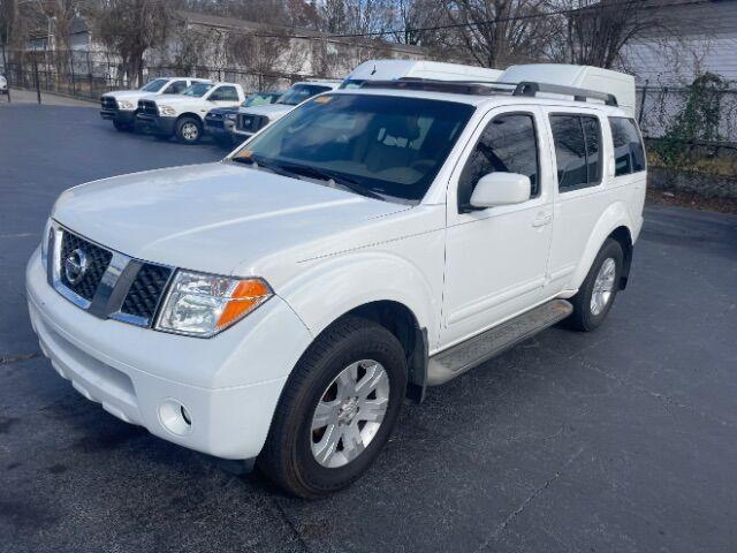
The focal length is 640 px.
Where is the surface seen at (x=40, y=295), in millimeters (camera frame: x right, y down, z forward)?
(-1569, 91, 3082)

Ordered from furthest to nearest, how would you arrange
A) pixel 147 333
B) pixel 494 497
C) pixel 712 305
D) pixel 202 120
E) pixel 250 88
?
pixel 250 88 > pixel 202 120 > pixel 712 305 > pixel 494 497 > pixel 147 333

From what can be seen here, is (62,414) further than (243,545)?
Yes

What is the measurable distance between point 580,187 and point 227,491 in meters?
3.26

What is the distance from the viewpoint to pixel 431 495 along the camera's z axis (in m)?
3.14

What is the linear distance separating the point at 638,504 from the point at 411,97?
2.63 m

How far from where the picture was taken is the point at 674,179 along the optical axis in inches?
545

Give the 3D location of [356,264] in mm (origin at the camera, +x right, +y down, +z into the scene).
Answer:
(-54, -54, 2879)

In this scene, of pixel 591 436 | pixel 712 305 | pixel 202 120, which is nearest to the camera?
pixel 591 436

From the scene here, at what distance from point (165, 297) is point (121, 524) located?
1.03 metres

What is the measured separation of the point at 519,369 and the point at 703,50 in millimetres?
20596

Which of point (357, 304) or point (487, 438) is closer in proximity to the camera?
point (357, 304)

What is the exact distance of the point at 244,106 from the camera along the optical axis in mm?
17188

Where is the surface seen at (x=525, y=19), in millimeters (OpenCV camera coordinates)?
(5244, -8586, 21469)

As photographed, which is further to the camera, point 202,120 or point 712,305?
point 202,120

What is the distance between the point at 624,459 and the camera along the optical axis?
358 cm

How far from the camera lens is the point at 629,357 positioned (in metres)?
5.07

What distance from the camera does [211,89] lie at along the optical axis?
1934 cm

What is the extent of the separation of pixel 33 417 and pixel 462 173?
8.85 feet

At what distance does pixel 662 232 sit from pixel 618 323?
501 cm

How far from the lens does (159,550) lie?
104 inches

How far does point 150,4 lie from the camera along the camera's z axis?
32.5 metres

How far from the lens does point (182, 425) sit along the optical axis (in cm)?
255
